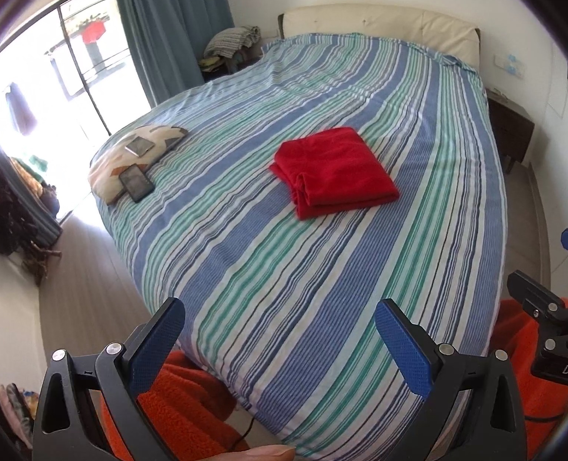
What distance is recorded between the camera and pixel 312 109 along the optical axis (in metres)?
0.688

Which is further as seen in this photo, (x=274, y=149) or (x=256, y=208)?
(x=274, y=149)

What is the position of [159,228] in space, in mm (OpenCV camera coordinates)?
(-270, -5, 447)

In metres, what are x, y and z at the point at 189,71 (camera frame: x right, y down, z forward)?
(-0.938, -1.622, 1.759)

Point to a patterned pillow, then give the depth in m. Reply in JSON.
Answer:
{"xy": [133, 159], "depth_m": 0.628}

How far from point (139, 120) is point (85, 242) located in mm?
1022

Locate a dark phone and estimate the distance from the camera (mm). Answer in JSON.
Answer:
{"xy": [136, 182], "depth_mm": 580}

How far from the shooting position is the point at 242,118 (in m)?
0.736

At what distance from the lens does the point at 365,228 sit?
357 millimetres

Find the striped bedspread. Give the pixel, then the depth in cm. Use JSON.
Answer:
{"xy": [318, 285], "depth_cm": 31.1}

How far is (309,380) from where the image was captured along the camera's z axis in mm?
234

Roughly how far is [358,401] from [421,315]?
0.135 meters

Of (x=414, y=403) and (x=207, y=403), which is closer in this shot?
(x=414, y=403)

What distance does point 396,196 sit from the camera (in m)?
0.373

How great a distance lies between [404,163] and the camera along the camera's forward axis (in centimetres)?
42.9

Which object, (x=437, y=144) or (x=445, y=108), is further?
(x=445, y=108)

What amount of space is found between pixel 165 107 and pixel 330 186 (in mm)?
1304

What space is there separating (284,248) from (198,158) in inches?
16.56

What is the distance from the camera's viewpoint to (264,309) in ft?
0.981

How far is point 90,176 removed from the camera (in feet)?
2.163
